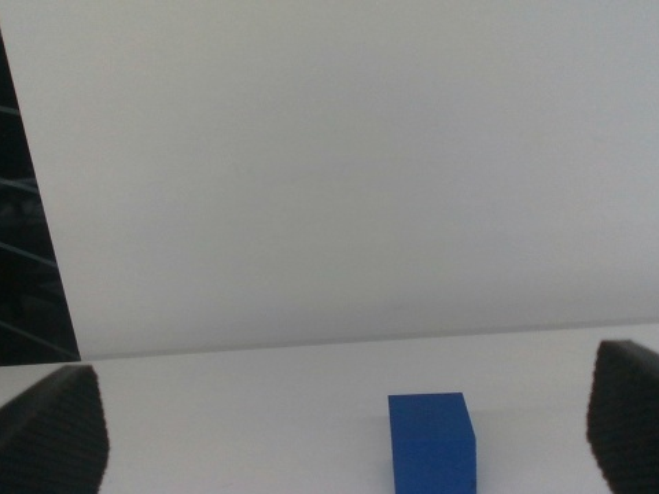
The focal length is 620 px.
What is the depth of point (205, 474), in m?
0.428
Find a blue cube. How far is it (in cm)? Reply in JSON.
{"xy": [433, 431], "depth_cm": 36.9}
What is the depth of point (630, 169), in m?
0.577
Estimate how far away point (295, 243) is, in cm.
60.3
